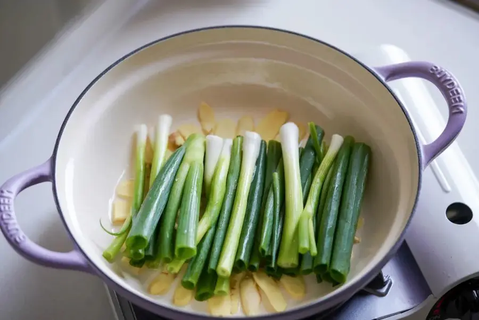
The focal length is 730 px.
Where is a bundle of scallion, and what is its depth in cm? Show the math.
Location: (244, 206)
Edges: (109, 232), (363, 194)
Apparent span = sqrt((363 - 109)**2 + (232 - 194)**2) = 257 px
Physical span ~ 16.2 cm
Distance from the camera = focal length * physical span / apparent span = 730 * 16.2 / 257 = 46.0 cm
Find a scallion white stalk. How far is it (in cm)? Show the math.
Location: (290, 196)
Edges: (289, 267), (291, 122)
Apparent span = sqrt((291 - 289)**2 + (267 - 122)**2) = 145 px
Physical span ~ 9.2 cm
Distance from the camera = focal length * physical span / apparent span = 730 * 9.2 / 145 = 46.3 cm
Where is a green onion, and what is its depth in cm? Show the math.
Location: (239, 203)
Edges: (223, 276), (255, 132)
Apparent span = sqrt((255 - 223)**2 + (276 - 132)**2) = 148 px
Physical span ~ 9.4 cm
Distance from the camera = focal length * physical span / apparent span = 730 * 9.4 / 148 = 46.4 cm
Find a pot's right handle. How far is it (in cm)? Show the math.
Location: (446, 92)
Edges: (412, 61), (455, 138)
Apparent span = sqrt((455 - 412)**2 + (138 - 61)**2) = 88 px
Physical span ~ 5.4 cm
Distance from the camera = focal length * physical span / apparent span = 730 * 5.4 / 88 = 44.8 cm
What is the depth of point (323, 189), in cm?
47.5
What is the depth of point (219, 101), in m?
0.55
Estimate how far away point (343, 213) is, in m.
0.46
